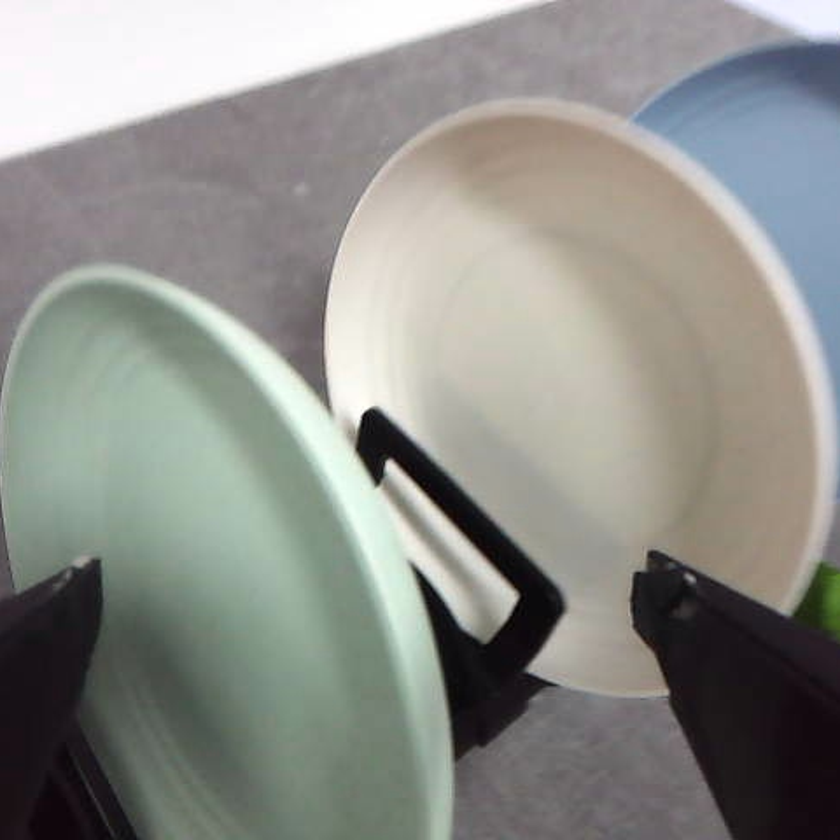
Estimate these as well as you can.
How long is a straight line from the fingertips to the green plate seen at (265, 700)? Report lengths in cm. Just the number. 10.8
How far sideways must you move the gripper to be aligned with the cream-white round plate seen at (567, 314)? Report lengths in cm. 6.6 right
How far forward must the end effector still travel before its fingertips draw even with the cream-white round plate seen at (567, 314)? Report lengths in cm. Just the number. 15.1
The cream-white round plate seen at (567, 314): how far above or below the gripper axis, as the wrist camera sees it? Report lengths in cm. 1.1 up
